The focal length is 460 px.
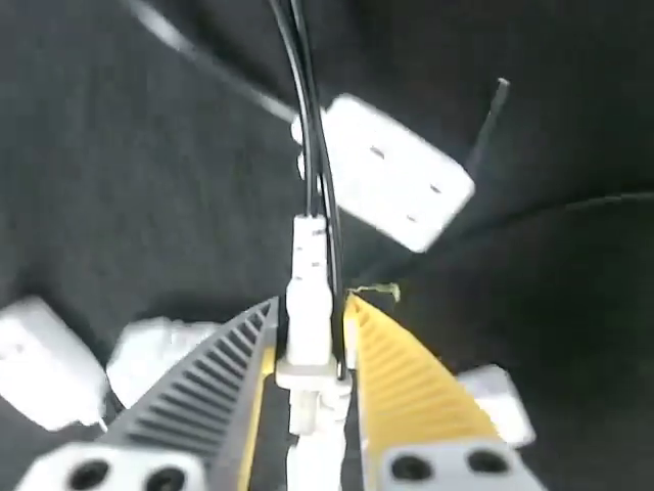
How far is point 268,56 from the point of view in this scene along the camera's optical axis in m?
0.148

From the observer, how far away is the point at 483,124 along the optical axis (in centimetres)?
15.8

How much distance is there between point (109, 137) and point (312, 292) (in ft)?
0.304

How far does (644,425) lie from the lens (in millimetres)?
225

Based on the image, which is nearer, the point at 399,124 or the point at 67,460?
the point at 67,460

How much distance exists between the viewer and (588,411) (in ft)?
0.724

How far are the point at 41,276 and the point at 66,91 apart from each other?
0.077 m

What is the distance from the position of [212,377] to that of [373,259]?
0.326 feet

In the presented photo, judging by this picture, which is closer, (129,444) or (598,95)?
(129,444)

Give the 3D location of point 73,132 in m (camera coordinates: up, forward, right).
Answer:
(0.037, 0.160, -0.083)

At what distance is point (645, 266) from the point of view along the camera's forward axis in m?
0.184

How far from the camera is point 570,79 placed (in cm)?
15.1

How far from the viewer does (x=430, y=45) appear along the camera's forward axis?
147 mm

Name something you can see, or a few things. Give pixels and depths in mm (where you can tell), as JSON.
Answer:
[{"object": "black cable", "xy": [311, 153]}, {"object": "white rectangular outlet socket block", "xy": [393, 187], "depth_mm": 152}]

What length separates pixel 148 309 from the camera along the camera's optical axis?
0.195m

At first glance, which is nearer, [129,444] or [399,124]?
[129,444]

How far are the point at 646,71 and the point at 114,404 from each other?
0.822ft

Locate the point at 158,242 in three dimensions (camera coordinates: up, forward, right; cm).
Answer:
(-0.1, 18.0, -6.0)
